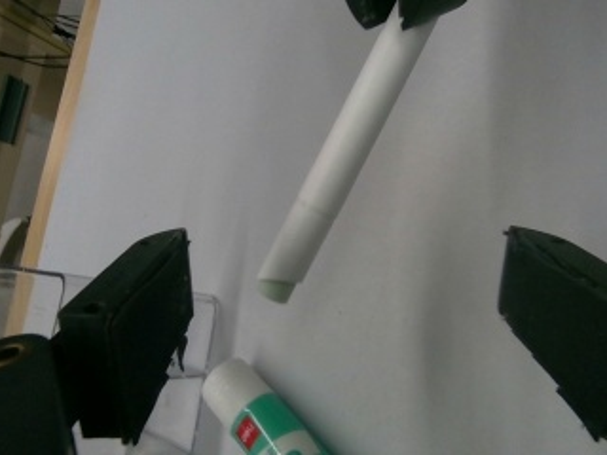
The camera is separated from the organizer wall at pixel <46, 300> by 20.7 cm.
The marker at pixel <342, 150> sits 11.4 cm from the camera.
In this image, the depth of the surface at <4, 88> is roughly 131.4 cm.
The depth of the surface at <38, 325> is 20.8 cm.
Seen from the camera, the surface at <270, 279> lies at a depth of 11.9 cm.
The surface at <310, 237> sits 11.7 cm from the camera.
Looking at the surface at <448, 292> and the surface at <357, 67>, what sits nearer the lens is the surface at <448, 292>.
